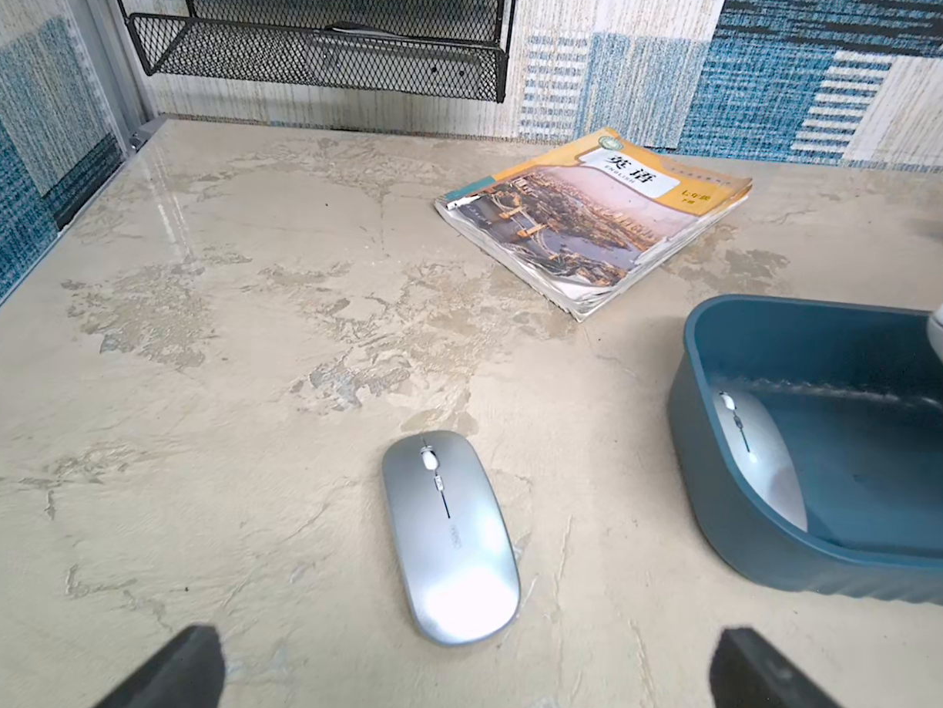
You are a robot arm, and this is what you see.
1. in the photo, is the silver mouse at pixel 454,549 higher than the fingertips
yes
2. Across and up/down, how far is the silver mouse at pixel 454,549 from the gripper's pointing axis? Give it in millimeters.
left: 10 millimeters, down: 102 millimeters
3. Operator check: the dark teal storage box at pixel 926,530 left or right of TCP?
right
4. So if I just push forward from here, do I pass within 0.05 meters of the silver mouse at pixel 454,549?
no
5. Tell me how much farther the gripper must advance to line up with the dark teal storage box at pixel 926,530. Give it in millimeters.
159 millimeters
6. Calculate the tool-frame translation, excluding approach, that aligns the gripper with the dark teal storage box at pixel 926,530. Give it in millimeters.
right: 258 millimeters, down: 127 millimeters
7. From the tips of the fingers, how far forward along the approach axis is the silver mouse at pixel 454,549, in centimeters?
12.1 centimeters
